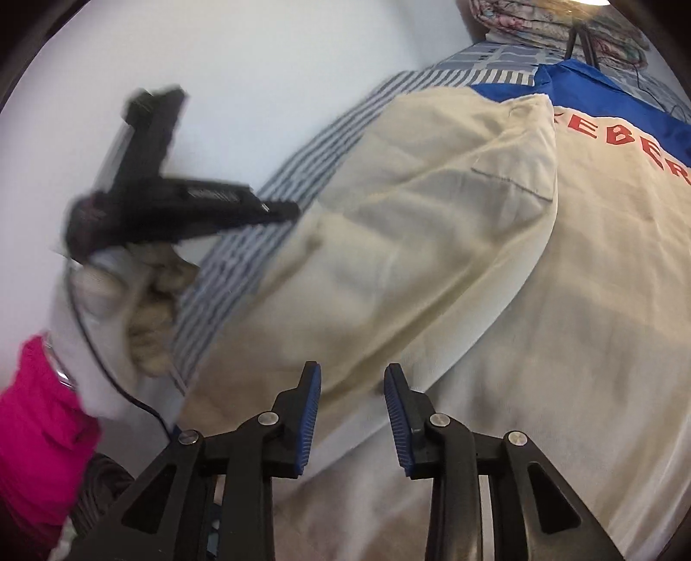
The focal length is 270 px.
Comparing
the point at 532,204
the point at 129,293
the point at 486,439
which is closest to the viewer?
the point at 486,439

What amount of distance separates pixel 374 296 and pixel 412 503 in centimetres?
12.0

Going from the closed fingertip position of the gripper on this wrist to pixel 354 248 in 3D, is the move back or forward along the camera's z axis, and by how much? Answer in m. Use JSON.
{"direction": "forward", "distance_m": 0.049}

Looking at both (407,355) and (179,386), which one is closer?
(407,355)

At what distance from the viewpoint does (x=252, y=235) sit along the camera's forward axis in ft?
0.939

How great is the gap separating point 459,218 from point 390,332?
0.090 m

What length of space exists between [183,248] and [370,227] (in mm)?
273

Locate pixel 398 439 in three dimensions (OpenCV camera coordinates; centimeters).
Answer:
(1.8, 4.9, 8.3)

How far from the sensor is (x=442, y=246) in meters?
0.161

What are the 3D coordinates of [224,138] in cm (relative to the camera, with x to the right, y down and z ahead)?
(-16.8, -22.3, 29.4)

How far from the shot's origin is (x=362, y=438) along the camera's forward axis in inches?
4.84

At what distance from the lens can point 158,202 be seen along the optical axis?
9.6cm

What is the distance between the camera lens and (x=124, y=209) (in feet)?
0.279

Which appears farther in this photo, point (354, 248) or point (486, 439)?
point (354, 248)

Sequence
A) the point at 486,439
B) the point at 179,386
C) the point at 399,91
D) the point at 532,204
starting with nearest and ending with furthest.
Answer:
the point at 486,439 → the point at 532,204 → the point at 179,386 → the point at 399,91

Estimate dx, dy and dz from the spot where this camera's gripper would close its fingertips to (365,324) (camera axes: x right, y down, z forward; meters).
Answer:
(0.010, -0.022, 0.026)

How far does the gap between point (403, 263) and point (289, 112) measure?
350mm

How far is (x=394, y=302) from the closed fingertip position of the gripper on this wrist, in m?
0.052

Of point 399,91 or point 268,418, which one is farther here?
point 399,91

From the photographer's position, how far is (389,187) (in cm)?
20.1

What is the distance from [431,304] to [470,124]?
21.3 cm

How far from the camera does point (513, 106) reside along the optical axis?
21.3 cm

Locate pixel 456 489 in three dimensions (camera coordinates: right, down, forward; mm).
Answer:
(27, 46, 48)

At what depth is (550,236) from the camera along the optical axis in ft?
0.445

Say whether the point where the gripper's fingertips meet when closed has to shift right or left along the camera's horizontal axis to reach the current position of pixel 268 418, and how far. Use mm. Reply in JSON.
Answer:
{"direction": "left", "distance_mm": 26}

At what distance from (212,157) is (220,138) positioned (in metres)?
0.030

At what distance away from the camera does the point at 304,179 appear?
11.72 inches
